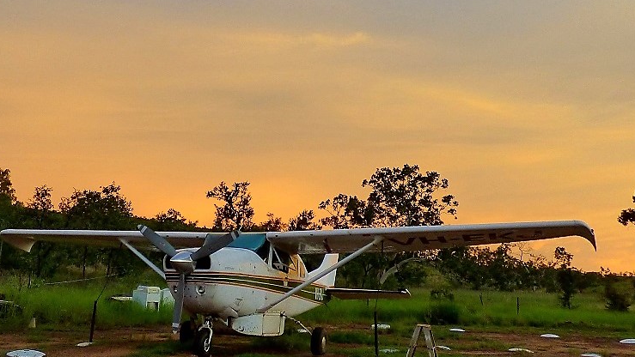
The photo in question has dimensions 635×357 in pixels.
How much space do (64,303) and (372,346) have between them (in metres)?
9.09

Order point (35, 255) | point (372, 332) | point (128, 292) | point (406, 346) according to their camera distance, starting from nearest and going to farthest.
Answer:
1. point (406, 346)
2. point (372, 332)
3. point (128, 292)
4. point (35, 255)

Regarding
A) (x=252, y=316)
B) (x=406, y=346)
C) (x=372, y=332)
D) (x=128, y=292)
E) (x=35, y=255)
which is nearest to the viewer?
(x=252, y=316)

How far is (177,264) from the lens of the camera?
406 inches

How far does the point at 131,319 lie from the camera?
17678 millimetres

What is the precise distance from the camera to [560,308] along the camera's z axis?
27.9m

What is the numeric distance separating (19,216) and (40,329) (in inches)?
1173

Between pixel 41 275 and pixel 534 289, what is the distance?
42815 millimetres

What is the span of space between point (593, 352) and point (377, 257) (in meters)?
22.5

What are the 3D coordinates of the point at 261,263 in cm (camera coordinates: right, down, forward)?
(-114, 173, 1215)

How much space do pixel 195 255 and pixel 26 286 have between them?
16656 mm

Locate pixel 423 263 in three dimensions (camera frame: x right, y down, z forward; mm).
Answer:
(7208, 5833, 40380)

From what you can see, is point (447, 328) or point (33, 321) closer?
point (33, 321)

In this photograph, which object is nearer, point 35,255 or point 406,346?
point 406,346

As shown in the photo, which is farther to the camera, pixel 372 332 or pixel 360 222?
pixel 360 222

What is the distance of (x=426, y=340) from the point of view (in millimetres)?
10484

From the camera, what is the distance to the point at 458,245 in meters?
13.0

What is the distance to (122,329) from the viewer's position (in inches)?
658

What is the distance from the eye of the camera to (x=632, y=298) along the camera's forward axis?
39111mm

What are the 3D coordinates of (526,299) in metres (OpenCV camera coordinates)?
(13.32, 7.76, 37.66)

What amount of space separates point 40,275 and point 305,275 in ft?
86.0

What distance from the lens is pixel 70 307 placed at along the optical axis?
55.7ft

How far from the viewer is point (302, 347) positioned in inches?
548
